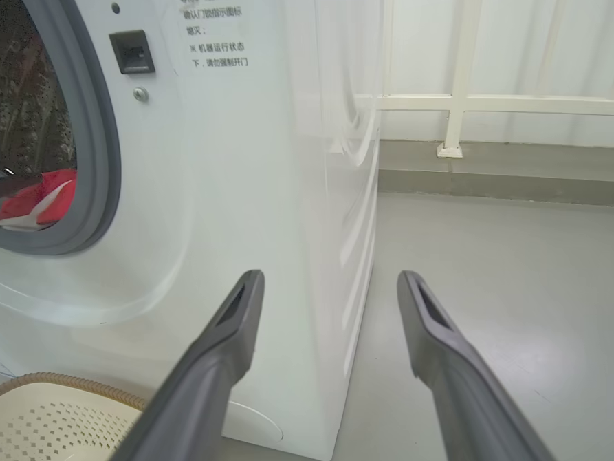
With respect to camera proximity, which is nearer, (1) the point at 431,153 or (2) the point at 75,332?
(2) the point at 75,332

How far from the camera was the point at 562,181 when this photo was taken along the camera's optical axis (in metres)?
0.82

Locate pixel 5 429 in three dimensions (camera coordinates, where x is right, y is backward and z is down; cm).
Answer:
(-36.1, -39.2, 23.7)

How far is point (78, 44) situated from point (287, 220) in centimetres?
15.5

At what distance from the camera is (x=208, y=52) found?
0.15 metres

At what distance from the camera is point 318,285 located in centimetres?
23.2

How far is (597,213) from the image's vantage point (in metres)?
0.78

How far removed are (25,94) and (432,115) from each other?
3.106 feet

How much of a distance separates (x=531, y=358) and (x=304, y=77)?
0.56 metres

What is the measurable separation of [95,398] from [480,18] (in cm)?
108.9

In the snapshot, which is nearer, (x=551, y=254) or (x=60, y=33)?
(x=60, y=33)

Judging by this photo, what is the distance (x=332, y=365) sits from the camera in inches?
12.45

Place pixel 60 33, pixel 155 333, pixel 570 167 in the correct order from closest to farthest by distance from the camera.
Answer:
pixel 60 33, pixel 155 333, pixel 570 167

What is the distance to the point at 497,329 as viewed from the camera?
54.9 cm

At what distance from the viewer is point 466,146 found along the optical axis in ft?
3.35

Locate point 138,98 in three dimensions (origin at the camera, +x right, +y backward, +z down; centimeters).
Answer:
(-9.7, -19.3, -7.6)

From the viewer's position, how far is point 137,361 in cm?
34.8

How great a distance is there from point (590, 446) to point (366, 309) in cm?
35.5

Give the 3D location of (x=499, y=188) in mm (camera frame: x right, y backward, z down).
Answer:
(524, -886, -113)

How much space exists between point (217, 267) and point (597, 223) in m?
0.91

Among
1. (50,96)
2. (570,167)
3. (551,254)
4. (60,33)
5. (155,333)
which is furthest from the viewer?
(570,167)

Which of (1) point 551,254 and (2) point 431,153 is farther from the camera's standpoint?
(2) point 431,153

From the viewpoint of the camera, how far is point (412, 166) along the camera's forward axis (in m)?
0.95
